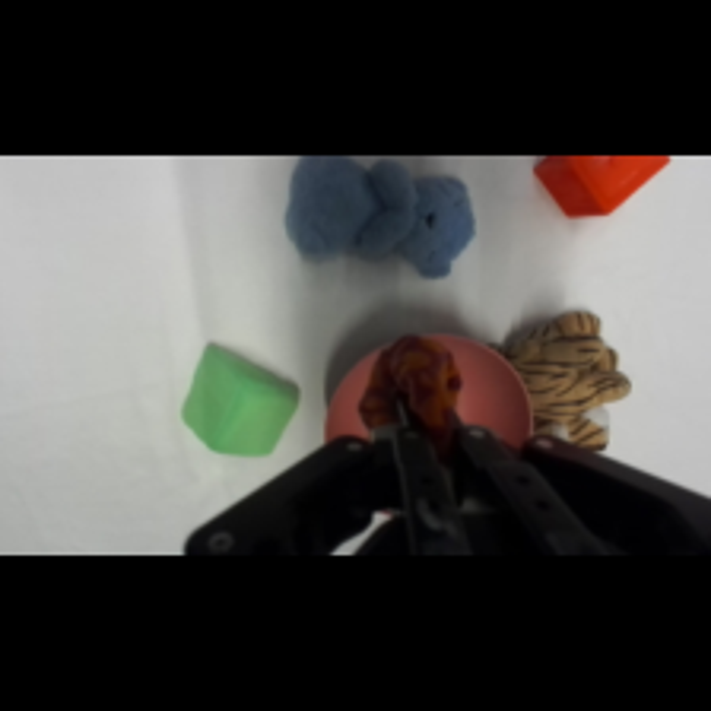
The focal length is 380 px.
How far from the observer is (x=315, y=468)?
10.3 centimetres

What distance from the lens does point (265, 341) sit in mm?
363

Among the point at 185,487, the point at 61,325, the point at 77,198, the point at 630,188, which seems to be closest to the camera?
the point at 630,188

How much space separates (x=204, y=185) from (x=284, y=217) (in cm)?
7.1

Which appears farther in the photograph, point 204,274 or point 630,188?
point 204,274

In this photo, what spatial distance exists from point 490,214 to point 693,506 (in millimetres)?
300

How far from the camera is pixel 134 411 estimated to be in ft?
1.244

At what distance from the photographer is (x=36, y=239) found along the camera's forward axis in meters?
0.335

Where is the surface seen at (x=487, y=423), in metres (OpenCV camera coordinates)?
(0.124, 0.060, 0.365)

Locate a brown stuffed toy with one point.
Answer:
(417, 382)

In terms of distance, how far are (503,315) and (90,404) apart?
0.408 meters

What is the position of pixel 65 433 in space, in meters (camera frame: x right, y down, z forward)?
(-0.292, 0.073, 0.383)

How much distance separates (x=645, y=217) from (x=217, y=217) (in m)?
0.378

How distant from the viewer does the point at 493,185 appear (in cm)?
33.1

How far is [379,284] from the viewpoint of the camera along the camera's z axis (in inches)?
13.81

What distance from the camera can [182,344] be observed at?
362 millimetres

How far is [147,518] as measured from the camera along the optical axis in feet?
1.353

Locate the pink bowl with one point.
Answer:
[499, 398]
